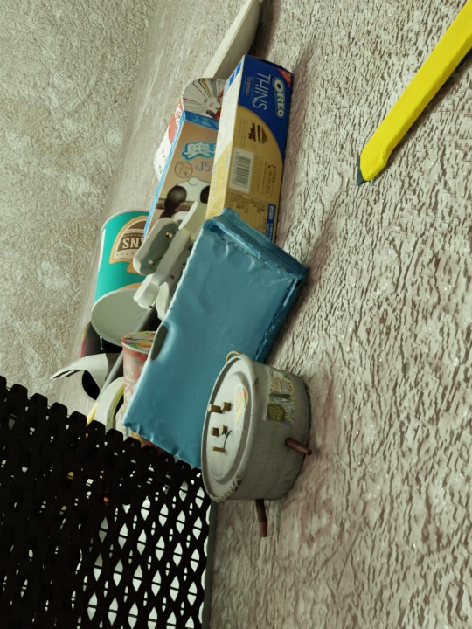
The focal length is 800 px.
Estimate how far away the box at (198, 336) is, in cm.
66.7
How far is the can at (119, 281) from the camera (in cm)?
98.8
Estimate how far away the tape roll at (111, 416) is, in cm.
84.3
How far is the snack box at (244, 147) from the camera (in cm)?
75.4
